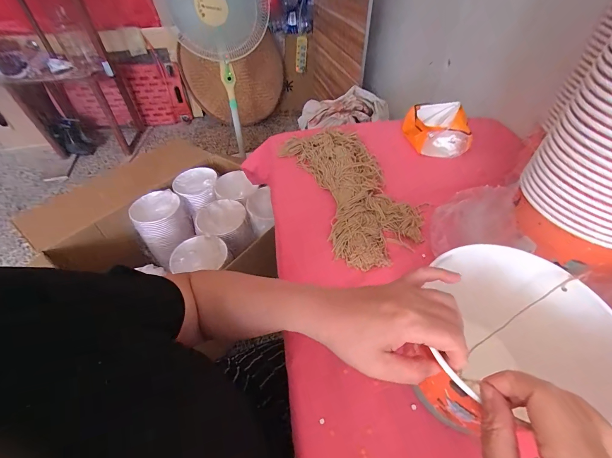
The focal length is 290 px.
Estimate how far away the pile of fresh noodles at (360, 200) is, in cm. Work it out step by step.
Edges: (318, 132), (389, 264)
Real span ≈ 29.0 cm
Span in the image = sqrt((389 - 318)^2 + (264 - 132)^2) = 150 px
Depth = focal length * real span / span in the image = 290 * 29.0 / 150 = 56.1 cm
